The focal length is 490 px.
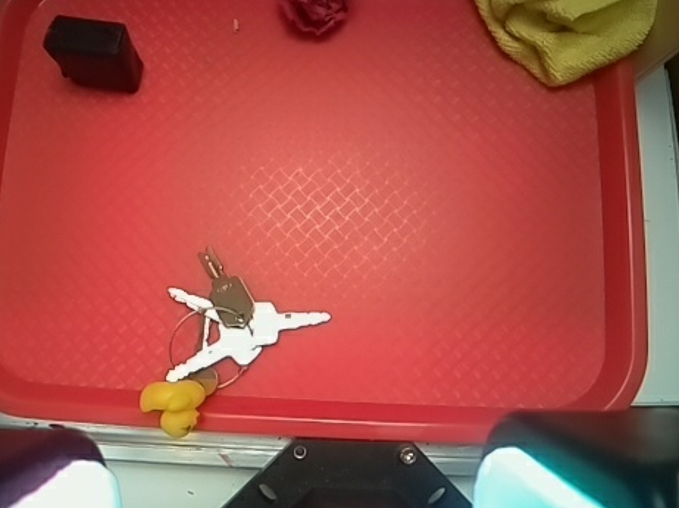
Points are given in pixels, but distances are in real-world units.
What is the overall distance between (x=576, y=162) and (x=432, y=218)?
100 millimetres

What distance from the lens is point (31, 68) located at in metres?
0.303

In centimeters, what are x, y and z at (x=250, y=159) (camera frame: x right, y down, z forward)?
(-5.5, -6.0, 30.5)

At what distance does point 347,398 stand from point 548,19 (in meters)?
0.260

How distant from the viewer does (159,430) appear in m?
0.273

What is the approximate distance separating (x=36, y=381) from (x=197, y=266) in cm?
12.3

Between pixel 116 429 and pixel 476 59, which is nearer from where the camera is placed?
pixel 116 429

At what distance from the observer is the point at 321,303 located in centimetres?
29.3

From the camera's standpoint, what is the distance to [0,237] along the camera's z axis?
283 millimetres

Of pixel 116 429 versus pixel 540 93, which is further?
pixel 540 93

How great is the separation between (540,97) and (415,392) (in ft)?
0.671

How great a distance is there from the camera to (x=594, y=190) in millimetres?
320

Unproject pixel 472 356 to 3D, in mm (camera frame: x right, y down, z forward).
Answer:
(80, 61, 296)

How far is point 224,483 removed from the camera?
27.1 centimetres

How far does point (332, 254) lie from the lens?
299mm

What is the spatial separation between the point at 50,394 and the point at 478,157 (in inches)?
11.84

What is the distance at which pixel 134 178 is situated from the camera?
11.67 inches

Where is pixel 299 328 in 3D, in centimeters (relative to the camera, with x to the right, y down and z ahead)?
(-2.4, 4.4, 28.9)

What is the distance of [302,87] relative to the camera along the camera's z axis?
1.035 ft

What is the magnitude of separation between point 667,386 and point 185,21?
387 mm
